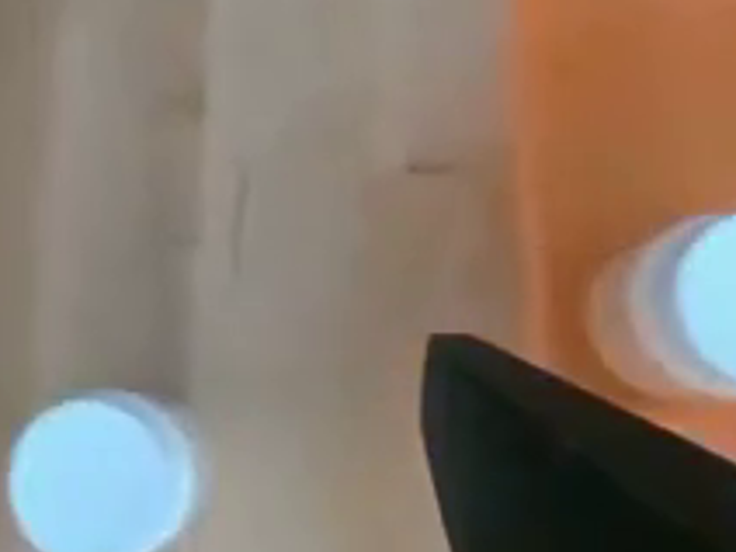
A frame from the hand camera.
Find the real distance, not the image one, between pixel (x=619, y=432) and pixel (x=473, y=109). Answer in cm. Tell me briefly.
Going straight from pixel (x=619, y=432) to pixel (x=473, y=109) covers 24.1 centimeters.
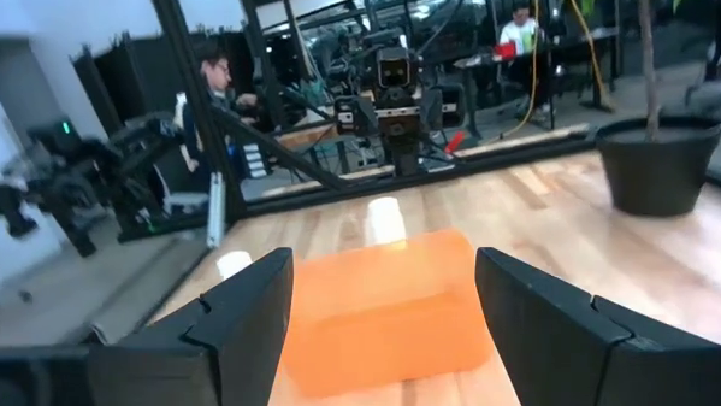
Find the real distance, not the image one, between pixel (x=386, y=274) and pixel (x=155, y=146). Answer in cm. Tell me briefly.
Going straight from pixel (x=386, y=274) to pixel (x=155, y=146) covers 76.5 centimeters.
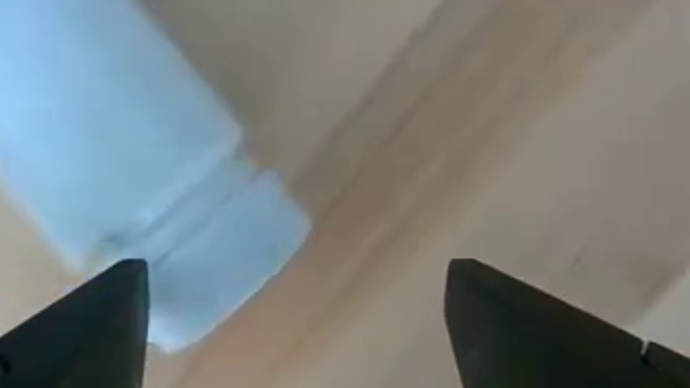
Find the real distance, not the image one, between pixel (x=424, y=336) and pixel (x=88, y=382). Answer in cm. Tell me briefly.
Going straight from pixel (x=424, y=336) to pixel (x=88, y=382) covers 8.8 centimeters.
